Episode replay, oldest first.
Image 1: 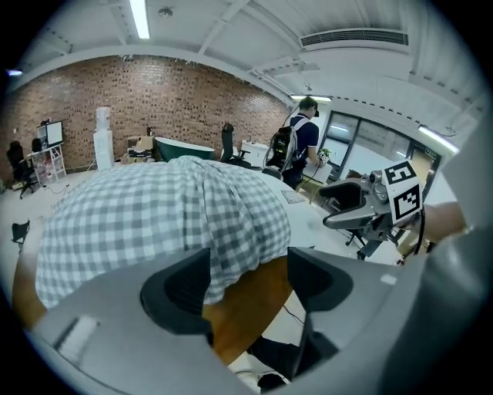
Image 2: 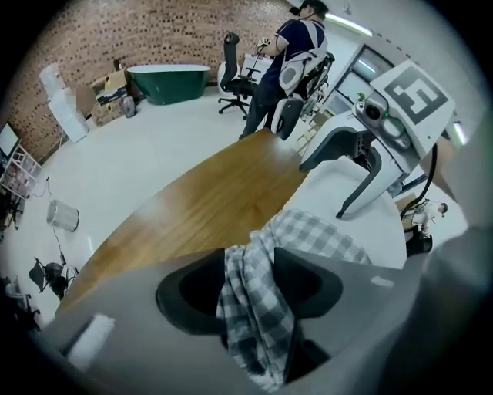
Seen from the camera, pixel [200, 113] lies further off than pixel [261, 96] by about 0.7 m.
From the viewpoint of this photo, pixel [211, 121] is 1.5 m away.
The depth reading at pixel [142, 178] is 0.9 m.
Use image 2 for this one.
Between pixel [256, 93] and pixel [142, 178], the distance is 1.3 m.
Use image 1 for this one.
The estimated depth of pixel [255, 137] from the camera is 3.8 m.
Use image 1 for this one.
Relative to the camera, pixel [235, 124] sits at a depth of 3.1 m.
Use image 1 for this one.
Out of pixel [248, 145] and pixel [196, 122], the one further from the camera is pixel [248, 145].
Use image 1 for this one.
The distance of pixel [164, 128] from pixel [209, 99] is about 1.3 m.
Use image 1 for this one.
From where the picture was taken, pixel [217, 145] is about 3.1 m away.
